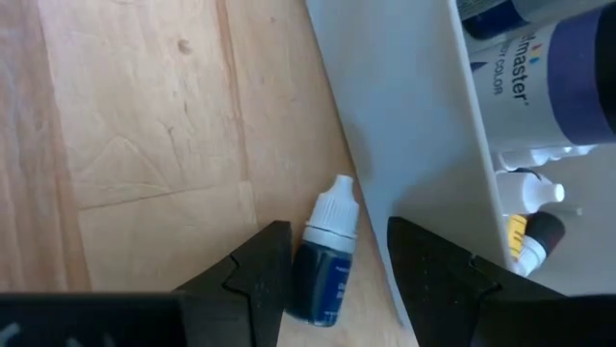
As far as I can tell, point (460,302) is 6.5 cm from the camera.
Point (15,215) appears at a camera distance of 6.1 cm.
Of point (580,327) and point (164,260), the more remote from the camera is point (164,260).
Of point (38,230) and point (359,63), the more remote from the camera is point (359,63).
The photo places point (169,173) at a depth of 7.6 cm.
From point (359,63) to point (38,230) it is 8.5 cm.
